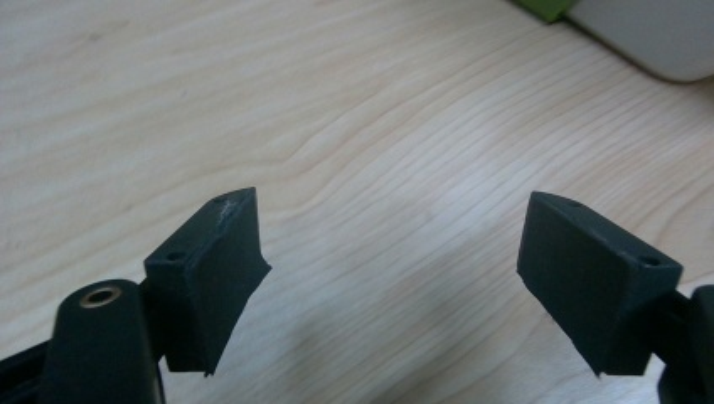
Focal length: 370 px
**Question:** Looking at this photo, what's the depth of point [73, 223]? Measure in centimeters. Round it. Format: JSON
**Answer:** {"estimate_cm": 15}

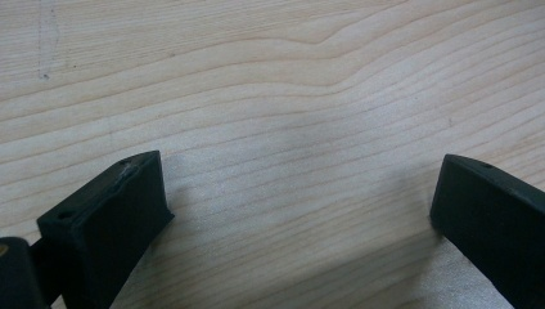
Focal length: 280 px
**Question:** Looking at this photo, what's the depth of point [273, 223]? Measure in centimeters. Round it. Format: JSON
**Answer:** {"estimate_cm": 10}

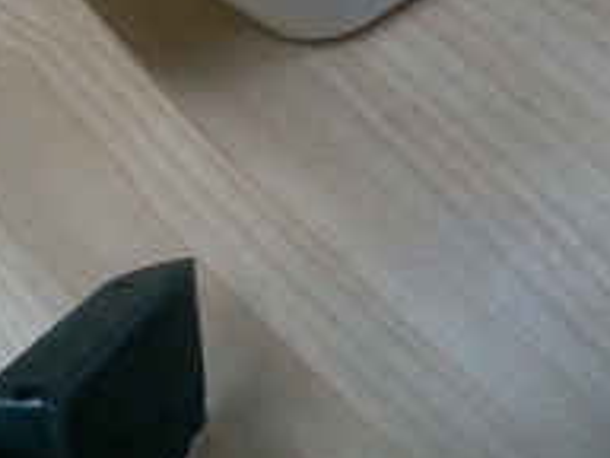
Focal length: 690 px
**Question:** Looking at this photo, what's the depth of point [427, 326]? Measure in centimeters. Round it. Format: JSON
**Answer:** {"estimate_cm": 11}

